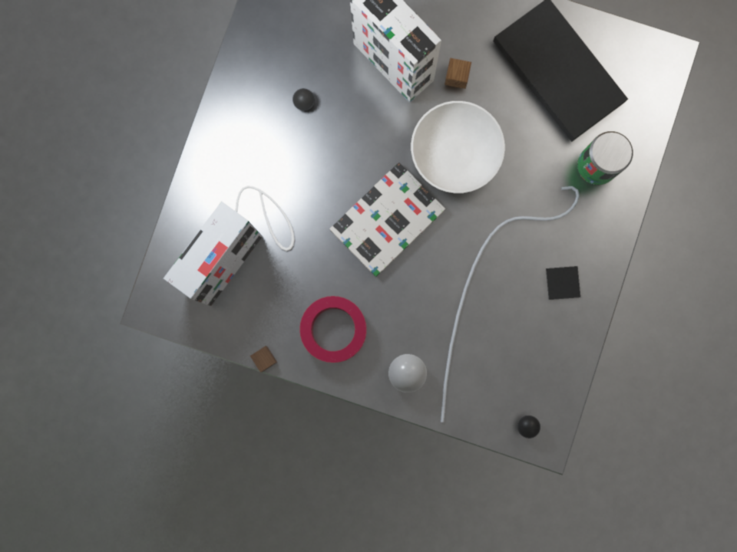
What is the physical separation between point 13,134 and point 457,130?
142.3cm

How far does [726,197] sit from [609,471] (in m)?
0.791

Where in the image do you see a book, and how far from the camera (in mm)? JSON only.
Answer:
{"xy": [387, 219], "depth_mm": 1719}

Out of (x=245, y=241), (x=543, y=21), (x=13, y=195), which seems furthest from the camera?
(x=13, y=195)

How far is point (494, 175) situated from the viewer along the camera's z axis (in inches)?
66.62

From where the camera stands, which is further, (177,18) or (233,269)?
(177,18)

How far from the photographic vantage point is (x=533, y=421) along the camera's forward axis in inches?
65.74

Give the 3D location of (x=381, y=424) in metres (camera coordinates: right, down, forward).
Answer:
(0.035, 0.389, 2.536)

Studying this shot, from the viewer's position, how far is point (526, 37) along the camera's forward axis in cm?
174.2

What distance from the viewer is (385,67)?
5.618 ft

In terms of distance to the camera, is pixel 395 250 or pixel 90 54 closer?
pixel 395 250

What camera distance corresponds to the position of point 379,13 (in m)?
1.547

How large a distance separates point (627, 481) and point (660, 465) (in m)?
0.095

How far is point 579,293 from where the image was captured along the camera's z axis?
1.721 meters

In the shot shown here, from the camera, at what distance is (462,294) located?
68.00 inches

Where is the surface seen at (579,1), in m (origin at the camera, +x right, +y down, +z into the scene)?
(0.573, -0.748, 2.635)

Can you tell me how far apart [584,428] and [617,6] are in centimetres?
114.2

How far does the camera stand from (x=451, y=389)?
67.39 inches
